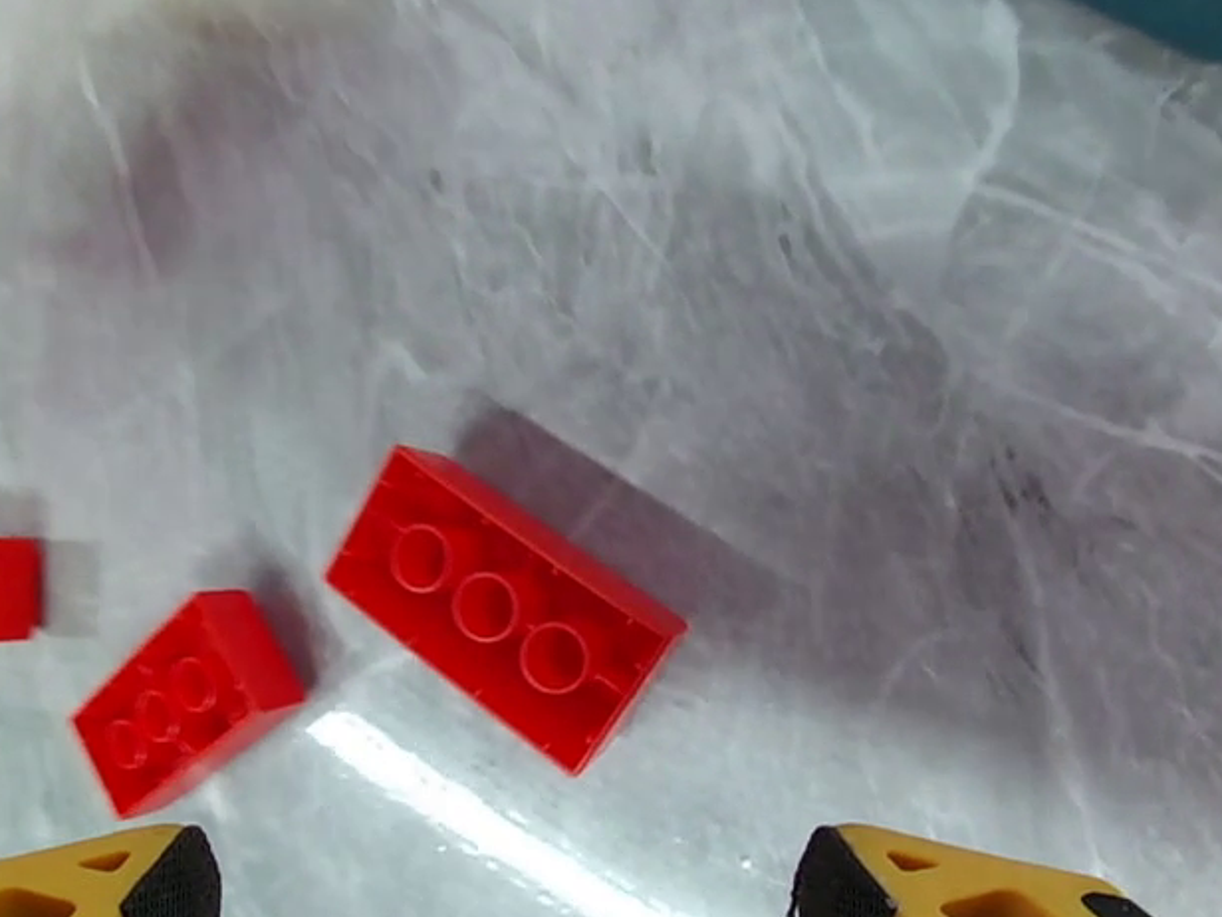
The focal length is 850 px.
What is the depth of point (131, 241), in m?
0.229
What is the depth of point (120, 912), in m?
0.066
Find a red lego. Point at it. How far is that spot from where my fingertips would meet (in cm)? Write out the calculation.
Where the fingertips would meet: pixel (517, 878), depth ≈ 9.0 cm
Red lego: pixel (502, 604), depth ≈ 15.5 cm
Ahead = object depth - fingertip depth = 15.5 - 9.0 = 6.5 cm
Right of the fingertips ≈ -0.1 cm
Down from the fingertips ≈ -2.3 cm
Distance = √(ahead² + right² + down²) = √(6.5² + (-0.1)² + (-2.3)²) = 6.9 cm
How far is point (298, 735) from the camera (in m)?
0.191
